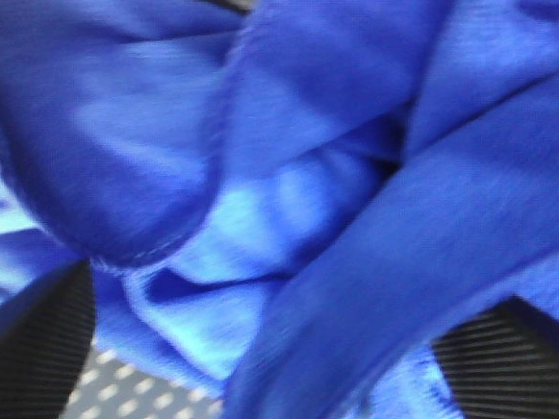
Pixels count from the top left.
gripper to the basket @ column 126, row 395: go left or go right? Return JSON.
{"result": "left"}

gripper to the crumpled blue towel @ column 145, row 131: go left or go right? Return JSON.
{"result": "left"}

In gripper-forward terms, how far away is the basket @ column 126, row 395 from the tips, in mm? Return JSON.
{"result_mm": 50}

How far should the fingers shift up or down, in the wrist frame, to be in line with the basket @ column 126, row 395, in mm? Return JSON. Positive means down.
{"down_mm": 85}

